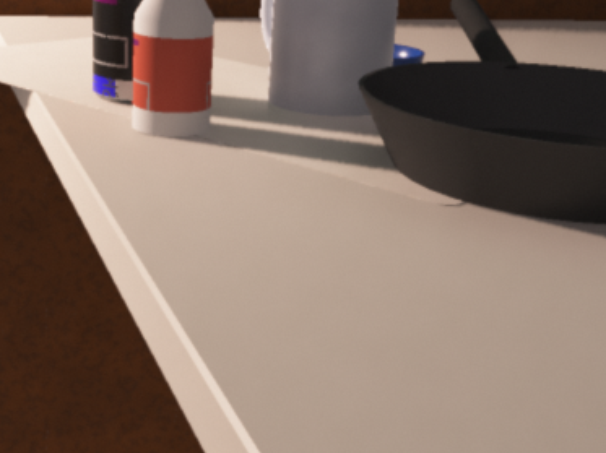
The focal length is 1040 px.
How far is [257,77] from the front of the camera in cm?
84.8

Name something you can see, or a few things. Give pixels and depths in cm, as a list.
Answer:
- pan (569, 119): 70.5 cm
- bottle (173, 54): 62.8 cm
- mug (328, 25): 70.7 cm

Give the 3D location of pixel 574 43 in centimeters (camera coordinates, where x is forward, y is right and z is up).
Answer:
(115.6, 30.2, 20.5)

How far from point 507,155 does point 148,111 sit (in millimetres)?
239

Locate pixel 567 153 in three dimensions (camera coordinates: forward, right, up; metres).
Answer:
(0.499, 0.127, 0.035)

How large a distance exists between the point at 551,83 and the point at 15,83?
0.390 metres

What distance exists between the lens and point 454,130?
0.520 metres

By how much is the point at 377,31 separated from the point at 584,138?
0.517 feet

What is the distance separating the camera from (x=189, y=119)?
25.39 inches

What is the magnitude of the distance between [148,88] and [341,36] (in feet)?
0.490

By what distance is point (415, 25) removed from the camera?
4.003 ft

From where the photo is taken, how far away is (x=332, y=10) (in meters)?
0.704

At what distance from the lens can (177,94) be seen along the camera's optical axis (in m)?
0.637

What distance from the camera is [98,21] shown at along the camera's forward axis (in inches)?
28.01

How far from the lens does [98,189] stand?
53.4cm
